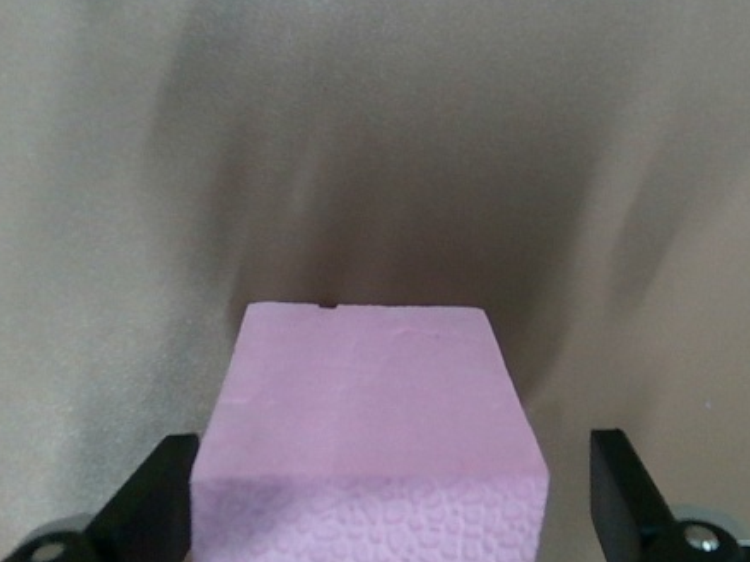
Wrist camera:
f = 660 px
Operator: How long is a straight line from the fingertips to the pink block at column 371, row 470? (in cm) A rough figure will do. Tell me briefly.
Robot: About 6cm.
